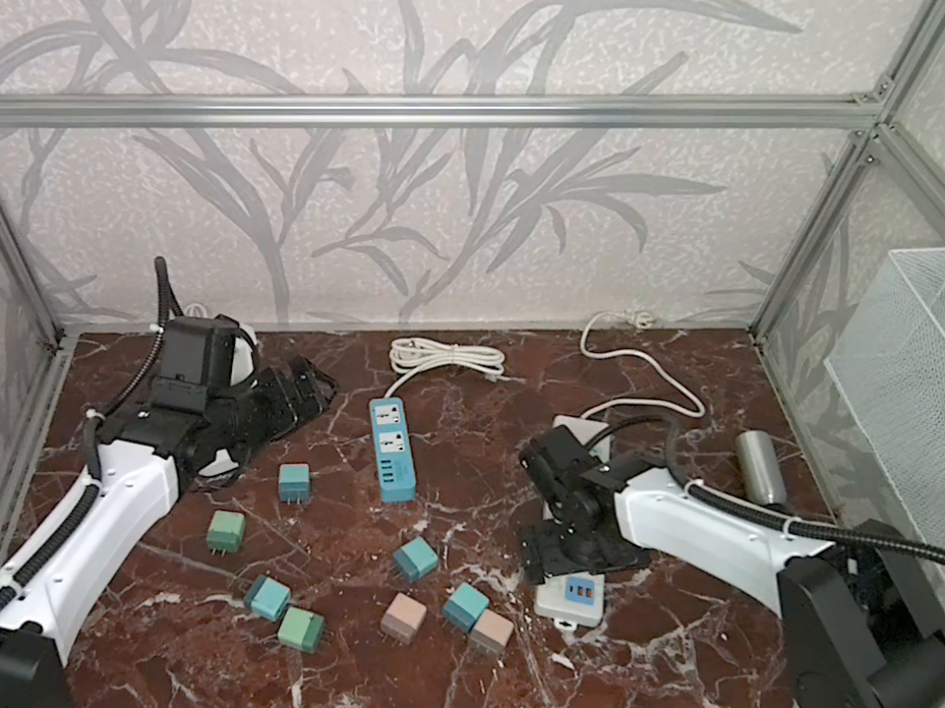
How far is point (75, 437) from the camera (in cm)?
110.9
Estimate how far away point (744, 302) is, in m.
1.266
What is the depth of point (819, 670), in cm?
49.2
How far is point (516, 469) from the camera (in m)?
1.071
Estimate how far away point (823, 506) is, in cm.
104.6
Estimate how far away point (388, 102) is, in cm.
98.0
